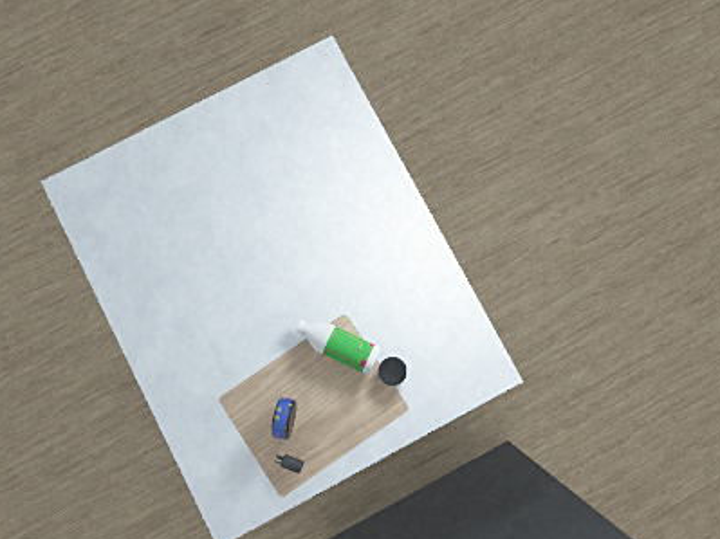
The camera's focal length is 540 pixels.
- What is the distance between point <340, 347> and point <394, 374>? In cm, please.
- 14.3 cm
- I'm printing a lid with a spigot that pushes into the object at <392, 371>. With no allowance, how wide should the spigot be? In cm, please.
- 5.9 cm
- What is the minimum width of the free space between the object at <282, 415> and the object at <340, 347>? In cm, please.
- 11.2 cm
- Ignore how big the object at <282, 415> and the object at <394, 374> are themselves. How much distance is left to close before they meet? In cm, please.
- 18.5 cm
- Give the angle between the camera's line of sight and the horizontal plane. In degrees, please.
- 82°
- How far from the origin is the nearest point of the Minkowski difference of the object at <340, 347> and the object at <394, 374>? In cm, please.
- 1.2 cm
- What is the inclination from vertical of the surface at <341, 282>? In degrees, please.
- 90°
